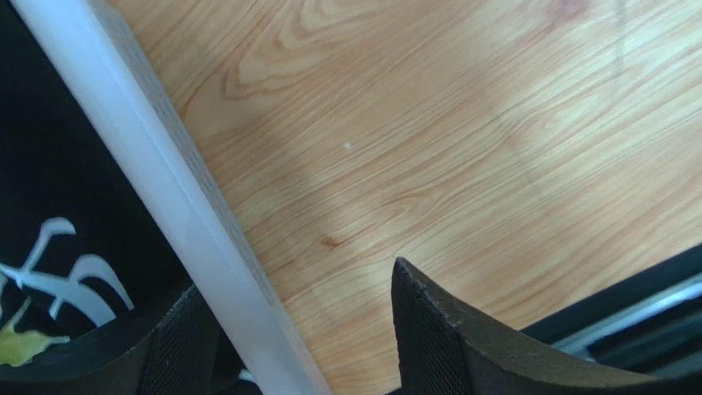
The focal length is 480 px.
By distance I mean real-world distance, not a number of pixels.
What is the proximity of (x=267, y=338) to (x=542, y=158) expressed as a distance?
141 mm

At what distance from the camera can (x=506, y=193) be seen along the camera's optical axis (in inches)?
8.17

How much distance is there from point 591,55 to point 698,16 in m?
0.036

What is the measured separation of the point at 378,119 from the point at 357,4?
45 millimetres

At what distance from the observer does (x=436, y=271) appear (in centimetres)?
22.3

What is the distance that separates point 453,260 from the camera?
22.0cm

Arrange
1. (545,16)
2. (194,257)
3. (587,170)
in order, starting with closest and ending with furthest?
(194,257) < (545,16) < (587,170)

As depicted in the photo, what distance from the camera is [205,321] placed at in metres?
0.114

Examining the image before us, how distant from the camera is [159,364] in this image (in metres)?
0.081

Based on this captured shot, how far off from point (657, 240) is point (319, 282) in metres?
0.147

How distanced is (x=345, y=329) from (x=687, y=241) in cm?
15.4

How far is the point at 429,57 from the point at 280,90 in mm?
61

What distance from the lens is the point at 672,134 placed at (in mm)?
196

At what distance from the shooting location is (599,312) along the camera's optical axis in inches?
8.99

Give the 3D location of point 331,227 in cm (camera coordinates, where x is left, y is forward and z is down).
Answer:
(0.9, 21.7, 1.4)

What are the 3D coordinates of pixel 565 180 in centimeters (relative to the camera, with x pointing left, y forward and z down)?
(-8.8, 20.4, -0.7)

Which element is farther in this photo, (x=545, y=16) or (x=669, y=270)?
(x=669, y=270)

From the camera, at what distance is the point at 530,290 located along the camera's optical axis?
0.224m

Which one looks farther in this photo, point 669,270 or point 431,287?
point 669,270

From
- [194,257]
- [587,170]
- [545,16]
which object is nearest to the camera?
[194,257]

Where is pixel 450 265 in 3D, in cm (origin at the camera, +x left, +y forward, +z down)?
(-4.5, 22.1, 3.1)

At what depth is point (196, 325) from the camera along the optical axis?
10.6 cm

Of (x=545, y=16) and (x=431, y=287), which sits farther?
(x=545, y=16)
